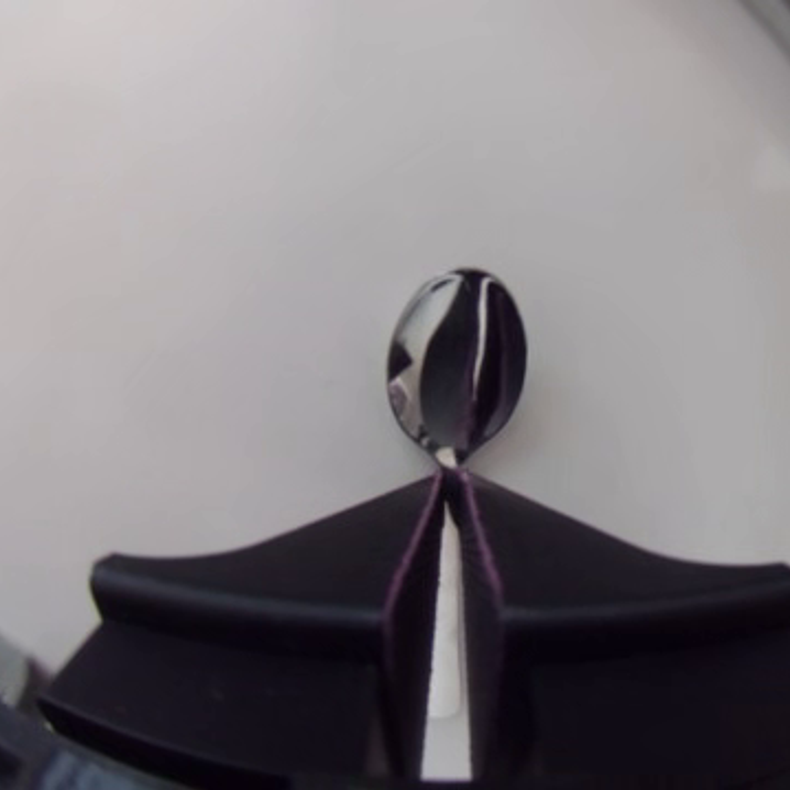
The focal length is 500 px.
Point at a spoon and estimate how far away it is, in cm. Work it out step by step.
Pixel: (456, 361)
Edge pixels: (438, 458), (475, 270)
Apparent size = sqrt((475 - 438)^2 + (458 - 270)^2) = 192 px
Actual size: about 4.0 cm
Distance from the camera = focal length * actual size / apparent size = 500 * 4.0 / 192 = 10.4 cm
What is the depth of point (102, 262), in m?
0.09
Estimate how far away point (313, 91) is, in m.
0.09
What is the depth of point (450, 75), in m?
0.10
